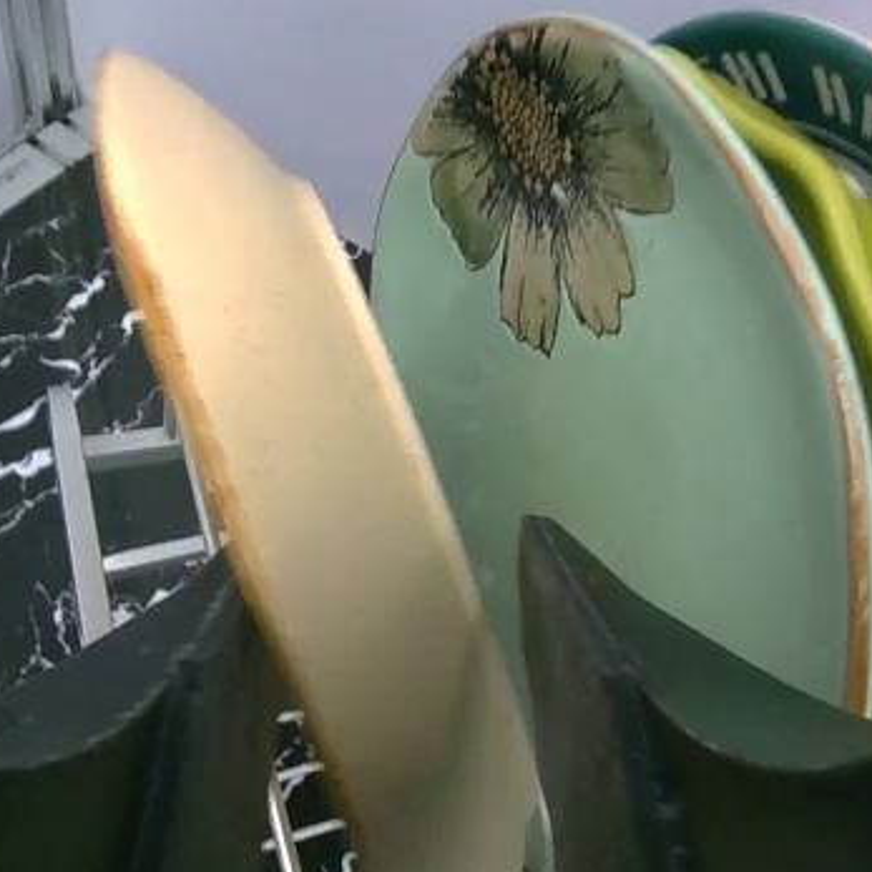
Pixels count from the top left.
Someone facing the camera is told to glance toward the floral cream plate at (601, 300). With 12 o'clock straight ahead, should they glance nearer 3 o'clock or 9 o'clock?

9 o'clock

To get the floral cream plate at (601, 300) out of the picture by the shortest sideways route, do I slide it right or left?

right

